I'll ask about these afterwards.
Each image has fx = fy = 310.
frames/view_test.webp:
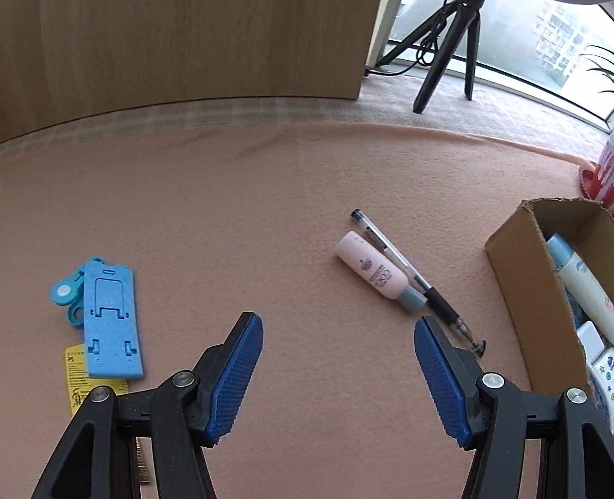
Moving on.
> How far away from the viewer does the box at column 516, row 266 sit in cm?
19.9 cm or so.
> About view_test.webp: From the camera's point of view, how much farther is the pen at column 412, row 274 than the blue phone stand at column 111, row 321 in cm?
It's 5.3 cm deeper.
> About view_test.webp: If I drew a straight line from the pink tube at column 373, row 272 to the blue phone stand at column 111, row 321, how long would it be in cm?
About 17.5 cm, straight-line.
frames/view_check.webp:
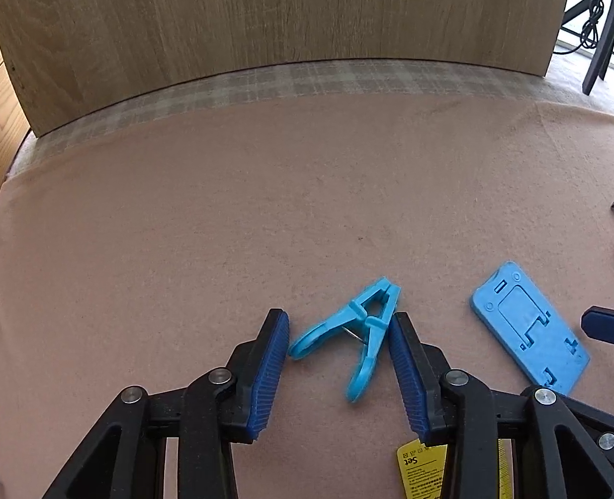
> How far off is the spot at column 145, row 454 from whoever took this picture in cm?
About 5.5 cm from the camera.
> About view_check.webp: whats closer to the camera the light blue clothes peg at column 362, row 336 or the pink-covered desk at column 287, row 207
The light blue clothes peg is in front.
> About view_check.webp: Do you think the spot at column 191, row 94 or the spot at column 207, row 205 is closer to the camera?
The closer one is the spot at column 207, row 205.
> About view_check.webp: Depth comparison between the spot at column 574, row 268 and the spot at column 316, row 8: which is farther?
The spot at column 316, row 8 lies farther out.
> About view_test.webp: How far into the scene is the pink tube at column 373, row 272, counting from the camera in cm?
That's 19.9 cm.
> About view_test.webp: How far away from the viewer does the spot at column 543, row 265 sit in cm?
It's roughly 17.0 cm from the lens.
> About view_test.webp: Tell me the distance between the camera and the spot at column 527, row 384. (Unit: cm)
Maybe 18.0 cm.
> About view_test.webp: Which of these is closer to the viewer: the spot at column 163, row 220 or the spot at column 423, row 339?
Pretty sure it's the spot at column 423, row 339.
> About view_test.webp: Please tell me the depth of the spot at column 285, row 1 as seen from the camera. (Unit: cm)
Estimated at 22.7 cm.
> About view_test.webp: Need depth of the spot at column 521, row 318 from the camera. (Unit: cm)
Looks like 19.4 cm.
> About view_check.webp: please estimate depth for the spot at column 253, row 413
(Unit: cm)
Estimated at 7.1 cm.
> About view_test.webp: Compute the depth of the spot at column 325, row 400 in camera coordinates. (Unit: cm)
Its depth is about 17.0 cm.
